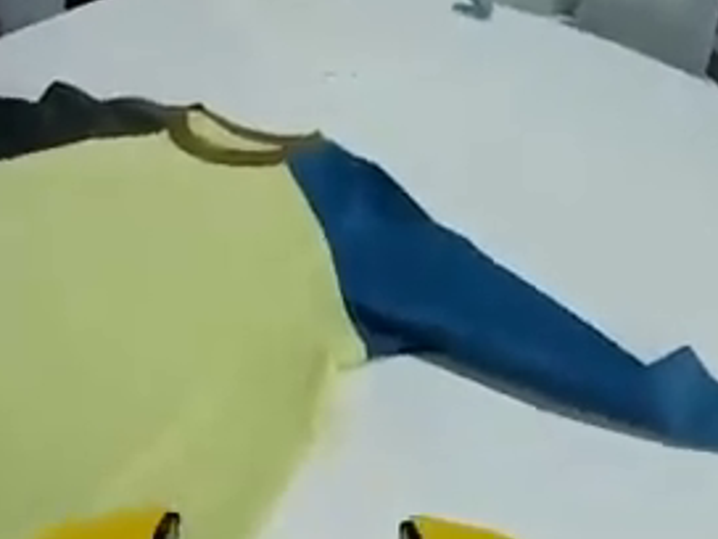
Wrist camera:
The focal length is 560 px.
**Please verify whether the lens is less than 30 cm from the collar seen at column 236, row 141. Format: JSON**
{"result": false}

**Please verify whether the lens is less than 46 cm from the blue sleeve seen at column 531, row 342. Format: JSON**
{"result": true}

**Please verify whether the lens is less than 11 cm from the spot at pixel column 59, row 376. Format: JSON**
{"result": false}

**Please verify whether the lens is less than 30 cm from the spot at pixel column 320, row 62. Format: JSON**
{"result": false}

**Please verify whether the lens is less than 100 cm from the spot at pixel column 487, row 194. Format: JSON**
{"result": true}

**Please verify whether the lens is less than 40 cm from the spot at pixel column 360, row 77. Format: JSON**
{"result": false}

